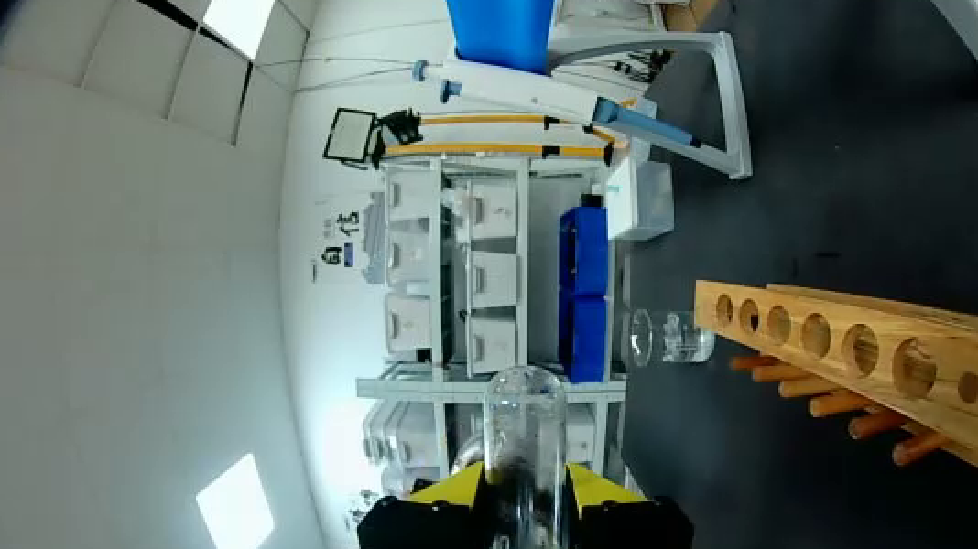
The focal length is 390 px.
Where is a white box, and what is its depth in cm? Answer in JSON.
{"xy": [493, 279], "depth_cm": 175.0}
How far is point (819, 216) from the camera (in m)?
0.217
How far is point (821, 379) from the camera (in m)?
0.172
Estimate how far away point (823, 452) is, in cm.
21.1
